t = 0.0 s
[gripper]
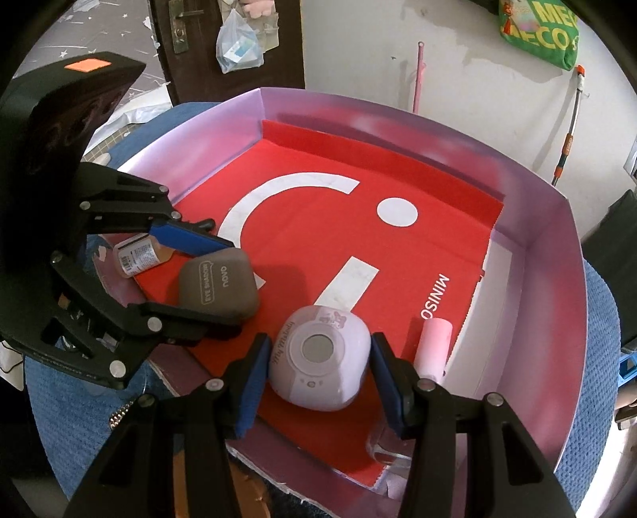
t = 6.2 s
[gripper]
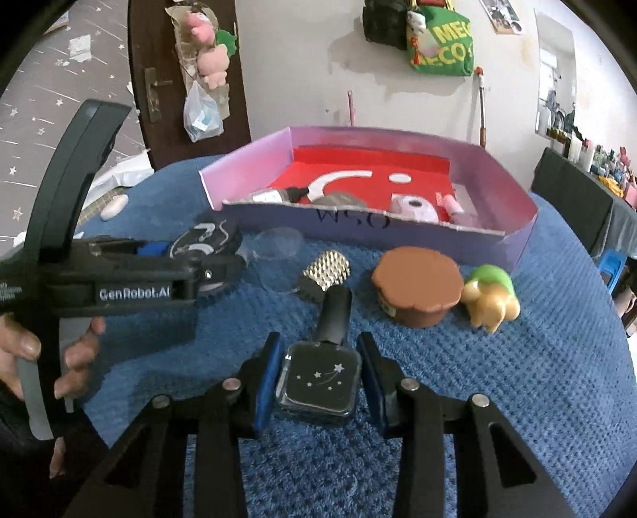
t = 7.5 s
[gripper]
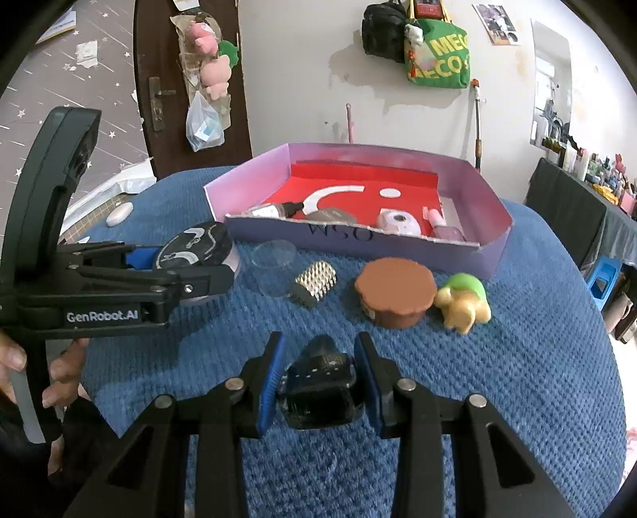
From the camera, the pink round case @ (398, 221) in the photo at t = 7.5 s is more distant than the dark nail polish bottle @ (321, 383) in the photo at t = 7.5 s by 0.146 m.
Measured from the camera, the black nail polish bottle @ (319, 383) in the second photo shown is 0.092 m away.
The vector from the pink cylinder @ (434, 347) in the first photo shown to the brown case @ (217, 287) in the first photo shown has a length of 0.121 m.
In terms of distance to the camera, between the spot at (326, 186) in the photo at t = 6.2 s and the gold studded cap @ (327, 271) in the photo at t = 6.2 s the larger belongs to the spot at (326, 186) in the photo at t = 6.2 s.
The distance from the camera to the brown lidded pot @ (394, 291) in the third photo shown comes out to 0.167 m.
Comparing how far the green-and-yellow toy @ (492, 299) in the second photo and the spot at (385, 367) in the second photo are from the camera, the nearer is the spot at (385, 367) in the second photo.
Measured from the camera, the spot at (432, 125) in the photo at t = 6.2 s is 1.023 m away.
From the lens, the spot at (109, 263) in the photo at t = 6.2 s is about 0.074 m away.
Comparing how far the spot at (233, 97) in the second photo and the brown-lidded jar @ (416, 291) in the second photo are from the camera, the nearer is the brown-lidded jar @ (416, 291) in the second photo.
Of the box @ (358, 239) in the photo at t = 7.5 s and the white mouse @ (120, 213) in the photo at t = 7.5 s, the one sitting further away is the white mouse.
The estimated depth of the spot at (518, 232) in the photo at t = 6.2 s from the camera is 0.143 m.
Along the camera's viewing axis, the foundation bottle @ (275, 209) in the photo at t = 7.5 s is 0.267 m out.
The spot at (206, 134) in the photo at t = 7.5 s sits 0.874 m from the camera.
